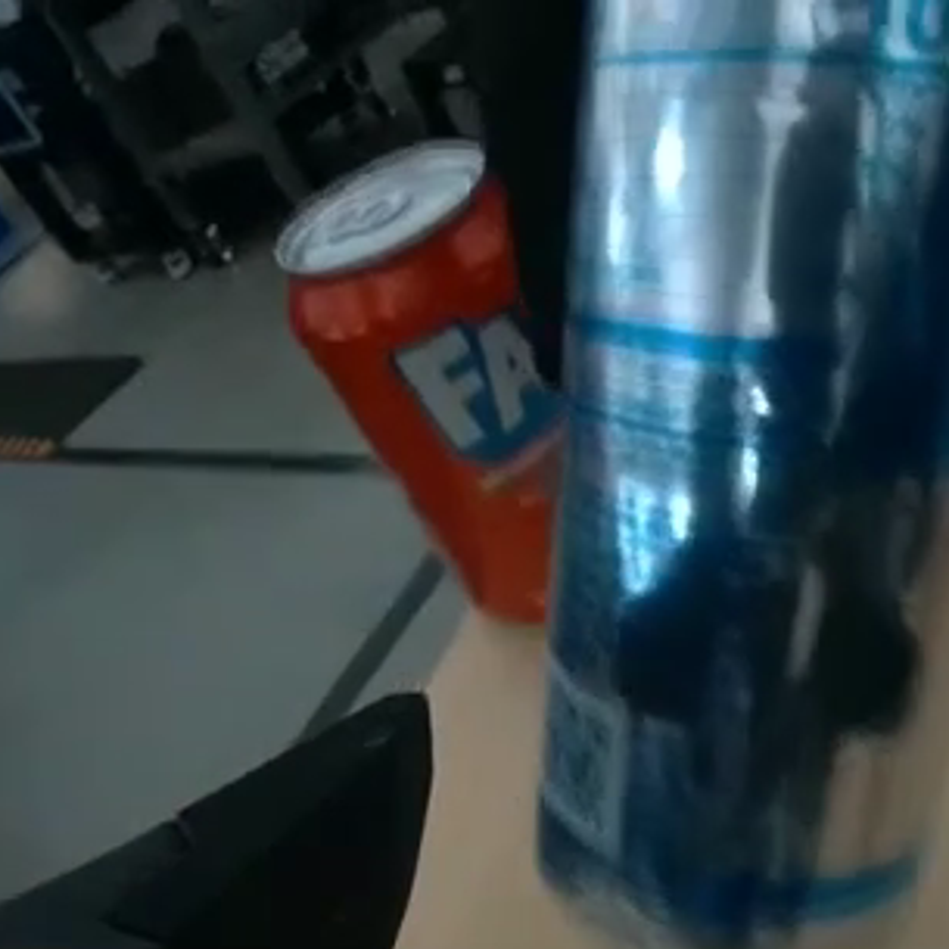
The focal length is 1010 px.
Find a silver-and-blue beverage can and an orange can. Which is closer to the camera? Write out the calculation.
Silver-and-blue beverage can: at (816, 138), depth ~ 8.6 cm
Orange can: at (393, 250), depth ~ 22.2 cm
Comparison: 8.6 < 22.2
Closer to the camera: silver-and-blue beverage can
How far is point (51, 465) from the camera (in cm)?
288.2
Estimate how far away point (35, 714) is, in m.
2.070
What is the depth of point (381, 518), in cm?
218.1
